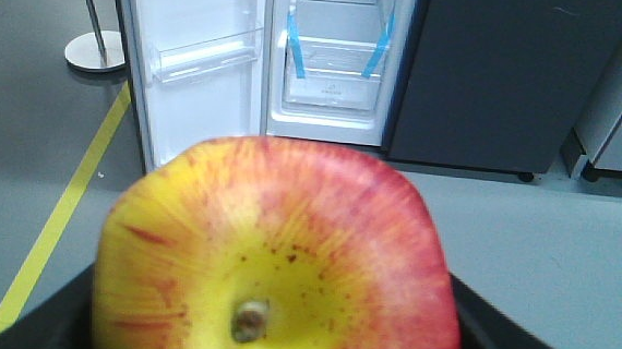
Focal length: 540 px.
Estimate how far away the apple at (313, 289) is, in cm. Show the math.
Real size ≈ 6.1 cm
Edge pixels: (94, 289), (451, 289)
Apparent size = 451 − 94 = 357 px
Depth = focal length × real size / apparent size = 540 × 6.1 / 357 = 9.2 cm
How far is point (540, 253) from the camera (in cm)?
145.1
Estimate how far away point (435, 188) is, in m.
1.621
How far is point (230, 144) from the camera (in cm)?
10.3
